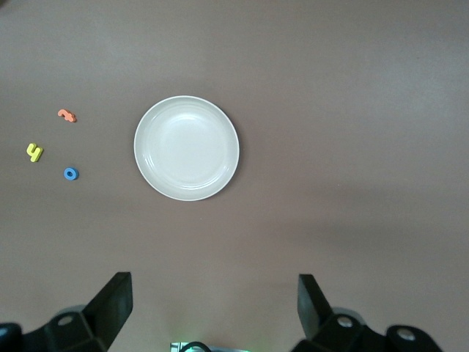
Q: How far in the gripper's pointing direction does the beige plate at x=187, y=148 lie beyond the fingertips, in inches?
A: 15.6 inches
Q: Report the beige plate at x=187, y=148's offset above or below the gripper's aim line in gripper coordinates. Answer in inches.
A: up: 2.7 inches
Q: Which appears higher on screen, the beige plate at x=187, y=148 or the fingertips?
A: the beige plate at x=187, y=148
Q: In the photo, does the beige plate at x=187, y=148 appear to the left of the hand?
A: yes
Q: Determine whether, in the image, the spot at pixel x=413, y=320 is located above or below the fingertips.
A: below
